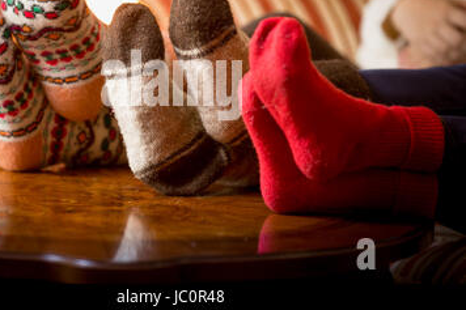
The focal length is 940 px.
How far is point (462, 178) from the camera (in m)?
1.12
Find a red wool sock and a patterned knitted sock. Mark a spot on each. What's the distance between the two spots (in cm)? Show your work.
Red wool sock: at (335, 113), depth ≈ 106.5 cm
Patterned knitted sock: at (214, 55), depth ≈ 114.0 cm
Difference across the image ≈ 15.2 cm
Depth difference = 114.0 - 106.5 = 7.5 cm
Straight-line distance = √(difference across the image² + depth difference²) = √(15.2² + 7.5²) = 16.9 cm
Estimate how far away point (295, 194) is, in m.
1.11
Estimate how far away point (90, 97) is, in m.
1.31
